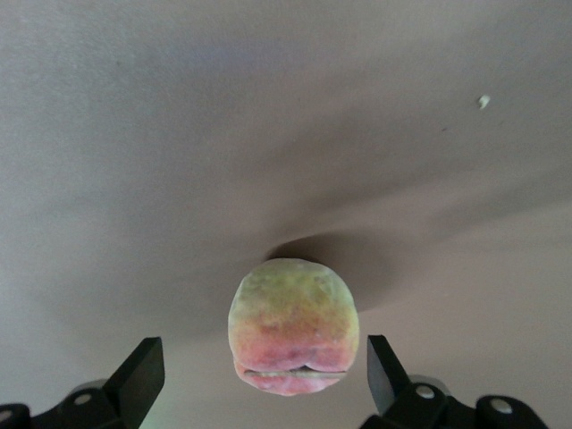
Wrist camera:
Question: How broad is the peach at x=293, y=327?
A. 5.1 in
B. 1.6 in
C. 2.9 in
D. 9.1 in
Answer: C

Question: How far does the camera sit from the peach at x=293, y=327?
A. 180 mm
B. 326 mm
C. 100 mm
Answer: A

